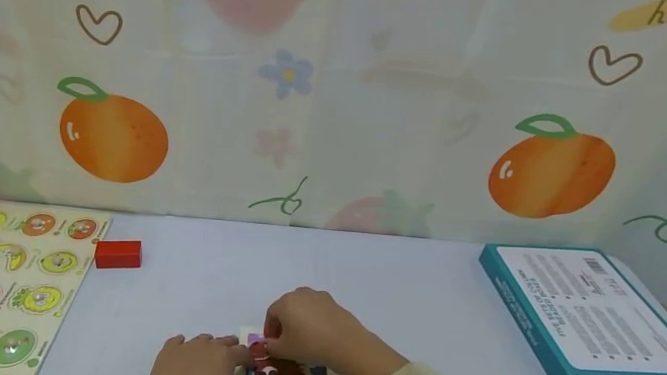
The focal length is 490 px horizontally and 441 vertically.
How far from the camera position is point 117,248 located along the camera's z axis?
643 mm

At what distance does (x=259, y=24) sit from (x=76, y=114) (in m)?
0.289

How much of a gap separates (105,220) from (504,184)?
59.3cm

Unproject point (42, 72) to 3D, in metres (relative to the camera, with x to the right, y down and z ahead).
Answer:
(-0.376, -0.166, 0.571)

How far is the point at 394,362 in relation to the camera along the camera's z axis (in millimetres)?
479

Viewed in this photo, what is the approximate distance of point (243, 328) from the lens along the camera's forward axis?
1.994ft

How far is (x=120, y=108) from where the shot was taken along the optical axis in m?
0.605

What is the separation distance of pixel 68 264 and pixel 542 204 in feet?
2.245

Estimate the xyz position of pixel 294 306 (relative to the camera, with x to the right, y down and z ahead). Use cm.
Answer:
(-4.3, 14.1, 53.7)

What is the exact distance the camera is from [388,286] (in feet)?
2.421

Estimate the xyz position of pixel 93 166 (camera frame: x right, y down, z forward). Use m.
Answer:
(-0.349, -0.033, 0.666)

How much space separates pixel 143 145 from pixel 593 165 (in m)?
0.607

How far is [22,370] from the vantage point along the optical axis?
1.598 feet

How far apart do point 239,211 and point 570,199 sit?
48.2cm

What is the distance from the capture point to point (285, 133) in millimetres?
665

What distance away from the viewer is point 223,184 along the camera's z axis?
71.4cm

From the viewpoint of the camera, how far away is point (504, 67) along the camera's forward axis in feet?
2.099

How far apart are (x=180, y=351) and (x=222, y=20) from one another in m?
0.405
